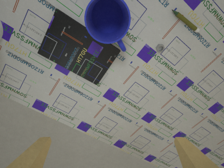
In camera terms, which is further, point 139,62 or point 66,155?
point 66,155

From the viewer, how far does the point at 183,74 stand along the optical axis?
1.391 ft

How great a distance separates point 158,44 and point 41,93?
372mm

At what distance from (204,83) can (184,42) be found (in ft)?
0.513

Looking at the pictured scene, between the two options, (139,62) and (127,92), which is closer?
(139,62)

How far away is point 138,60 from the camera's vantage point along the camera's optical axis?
39.8 centimetres

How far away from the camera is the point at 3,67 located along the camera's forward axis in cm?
39.3

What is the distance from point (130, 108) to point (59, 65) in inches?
10.30

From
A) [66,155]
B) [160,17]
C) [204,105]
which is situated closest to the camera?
[160,17]

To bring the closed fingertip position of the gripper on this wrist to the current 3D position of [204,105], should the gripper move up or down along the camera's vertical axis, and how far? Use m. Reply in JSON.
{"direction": "down", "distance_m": 0.030}

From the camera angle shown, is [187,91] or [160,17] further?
[187,91]

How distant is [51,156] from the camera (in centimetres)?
199.4

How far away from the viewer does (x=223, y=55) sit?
0.400 meters

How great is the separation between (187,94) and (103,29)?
0.334 meters

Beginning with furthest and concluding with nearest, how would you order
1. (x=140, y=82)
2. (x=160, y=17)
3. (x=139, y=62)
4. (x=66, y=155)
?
(x=66, y=155)
(x=140, y=82)
(x=139, y=62)
(x=160, y=17)

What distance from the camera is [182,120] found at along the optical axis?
512mm

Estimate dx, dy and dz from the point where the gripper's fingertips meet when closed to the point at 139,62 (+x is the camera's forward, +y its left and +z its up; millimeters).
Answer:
(293, -76, 101)

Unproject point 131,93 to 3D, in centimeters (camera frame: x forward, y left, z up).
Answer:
(45.0, -6.1, -3.2)

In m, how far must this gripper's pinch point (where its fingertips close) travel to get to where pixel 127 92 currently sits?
0.343

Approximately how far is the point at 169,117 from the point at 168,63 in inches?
8.11

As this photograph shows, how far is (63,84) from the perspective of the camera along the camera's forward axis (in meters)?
0.424

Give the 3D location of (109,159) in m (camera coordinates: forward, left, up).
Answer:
(2.077, 0.033, -1.103)

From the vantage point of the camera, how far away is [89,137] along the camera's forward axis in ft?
6.058

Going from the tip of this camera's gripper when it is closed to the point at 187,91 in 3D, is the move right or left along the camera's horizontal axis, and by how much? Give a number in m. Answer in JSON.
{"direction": "right", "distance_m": 0.241}

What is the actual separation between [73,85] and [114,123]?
0.199 m

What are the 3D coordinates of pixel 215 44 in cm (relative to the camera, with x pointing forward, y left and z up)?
(38.3, -27.9, 10.7)

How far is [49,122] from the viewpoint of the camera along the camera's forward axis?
66.66 inches
